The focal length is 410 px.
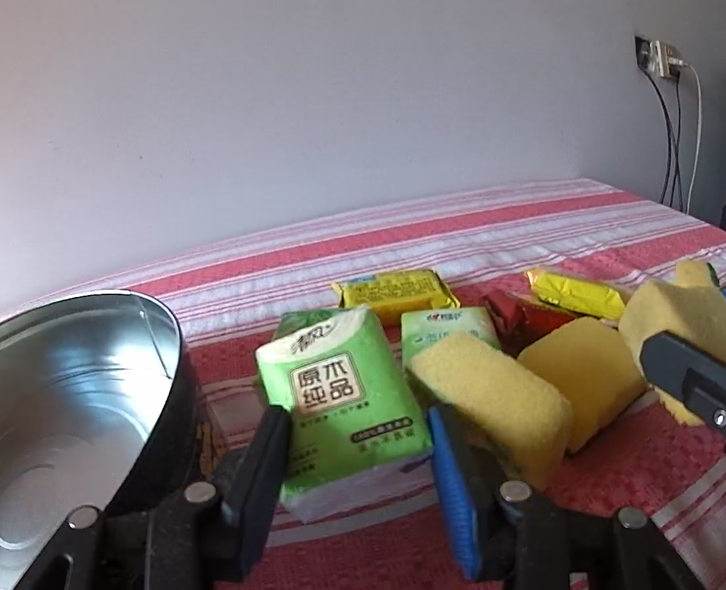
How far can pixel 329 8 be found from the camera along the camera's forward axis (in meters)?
0.417

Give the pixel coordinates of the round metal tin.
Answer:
[6,455]

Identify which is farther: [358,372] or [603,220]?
[603,220]

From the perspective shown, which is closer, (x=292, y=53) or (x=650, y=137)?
(x=292, y=53)

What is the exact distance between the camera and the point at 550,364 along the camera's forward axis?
0.558 feet

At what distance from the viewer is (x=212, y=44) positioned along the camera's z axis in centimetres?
39.7

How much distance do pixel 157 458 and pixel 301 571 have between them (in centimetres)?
6.8

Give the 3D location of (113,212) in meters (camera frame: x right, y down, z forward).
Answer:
(-0.321, -0.111, 0.444)

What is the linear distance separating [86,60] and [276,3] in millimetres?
249

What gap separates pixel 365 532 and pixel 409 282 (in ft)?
0.592

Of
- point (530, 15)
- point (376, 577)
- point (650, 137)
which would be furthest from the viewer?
point (650, 137)

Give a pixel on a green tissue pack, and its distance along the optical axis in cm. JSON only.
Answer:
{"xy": [346, 397], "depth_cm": 11.9}

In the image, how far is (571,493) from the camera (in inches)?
5.40

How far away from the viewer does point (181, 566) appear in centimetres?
5.1

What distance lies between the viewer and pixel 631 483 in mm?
132

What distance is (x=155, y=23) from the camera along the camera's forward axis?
1.183 feet

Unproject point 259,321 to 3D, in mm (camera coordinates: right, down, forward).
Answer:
(-79, 20, 300)

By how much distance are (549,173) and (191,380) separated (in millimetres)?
650

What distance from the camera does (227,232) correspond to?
19.89 inches
